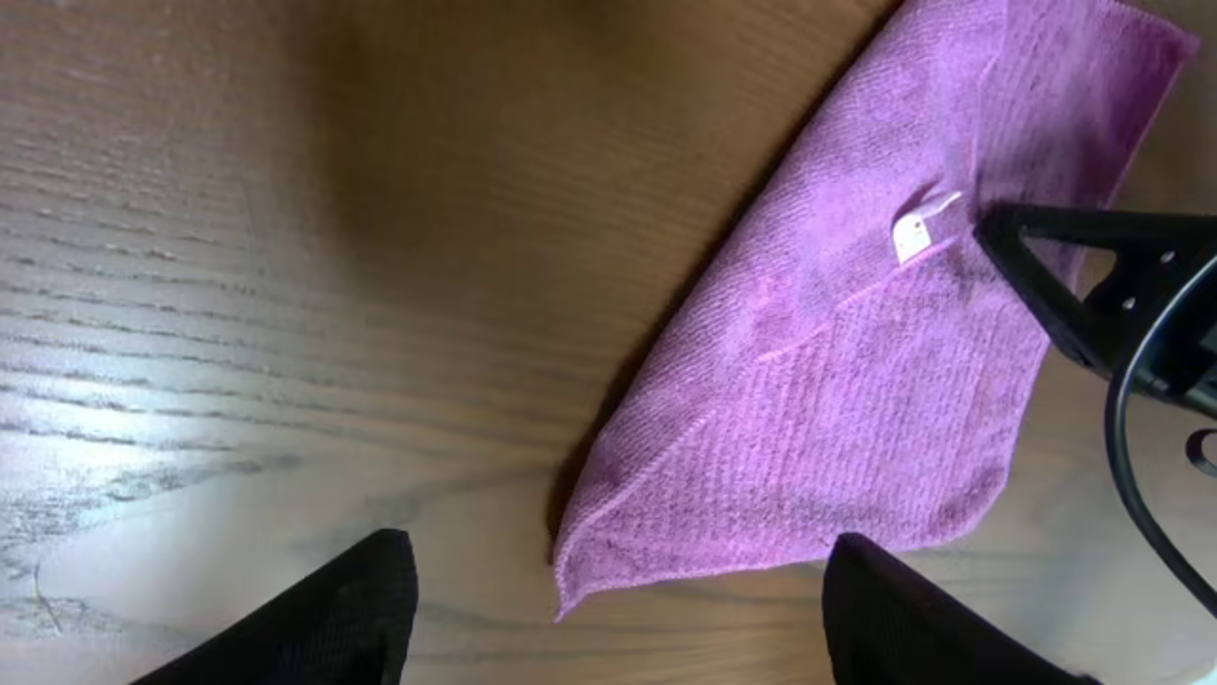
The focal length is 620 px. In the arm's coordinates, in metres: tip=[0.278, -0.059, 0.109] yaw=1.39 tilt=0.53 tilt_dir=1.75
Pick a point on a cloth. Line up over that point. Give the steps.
Cloth: at (812, 425)
Where the gripper would land: (430, 356)
Offset right in the picture ≈ 0.166 m
Offset up in the picture ≈ -0.054 m
Picture right, in the arm's axes = (cos(yaw), sin(yaw)) = (cos(1.39), sin(1.39)) = (0.180, 0.984)
Picture up, in the arm's axes = (-sin(yaw), cos(yaw)) = (-0.984, 0.180)
Move = offset right × picture right + offset up × picture up = 0.166 × (0.180, 0.984) + (-0.054) × (-0.984, 0.180) = (0.083, 0.154) m
New position = tip + move = (0.278, -0.059) + (0.083, 0.154) = (0.361, 0.095) m
Distance to move = √(0.083² + 0.154²) = 0.175 m
Lined up before moving (within 0.02 m)? 0.175 ≥ 0.02, so no
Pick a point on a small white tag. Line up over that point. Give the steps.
Small white tag: at (909, 234)
Where the gripper would land: (430, 356)
Offset right in the picture ≈ 0.210 m
Offset up in the picture ≈ 0.031 m
Picture right, in the arm's axes = (cos(yaw), sin(yaw)) = (cos(1.39), sin(1.39)) = (0.180, 0.984)
Picture up, in the arm's axes = (-sin(yaw), cos(yaw)) = (-0.984, 0.180)
Move = offset right × picture right + offset up × picture up = 0.210 × (0.180, 0.984) + 0.031 × (-0.984, 0.180) = (0.007, 0.212) m
New position = tip + move = (0.278, -0.059) + (0.007, 0.212) = (0.285, 0.153) m
Distance to move = √(0.007² + 0.212²) = 0.212 m
Lined up before moving (within 0.02 m)? 0.212 ≥ 0.02, so no
